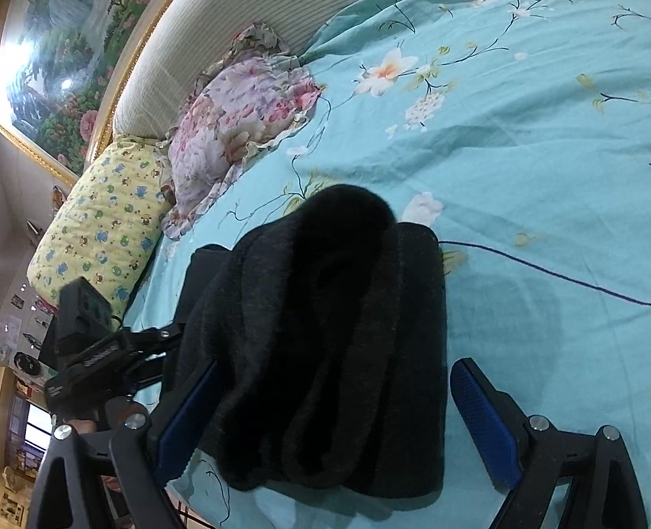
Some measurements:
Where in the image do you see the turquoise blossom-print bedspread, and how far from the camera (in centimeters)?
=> <555, 177>, 10.5 centimeters
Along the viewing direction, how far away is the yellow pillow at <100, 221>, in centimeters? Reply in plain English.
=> I'd say 57.9 centimeters.
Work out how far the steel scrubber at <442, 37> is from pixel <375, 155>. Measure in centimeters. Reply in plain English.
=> I'd need a view that shows the steel scrubber, and this one doesn't.
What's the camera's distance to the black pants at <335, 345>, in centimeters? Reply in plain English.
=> The camera is 9.6 centimeters from the black pants at <335, 345>.
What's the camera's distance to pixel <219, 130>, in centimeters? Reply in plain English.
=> The depth is 49.1 centimeters.
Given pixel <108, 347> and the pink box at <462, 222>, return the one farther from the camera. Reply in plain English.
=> I don't see any pink box in this image.
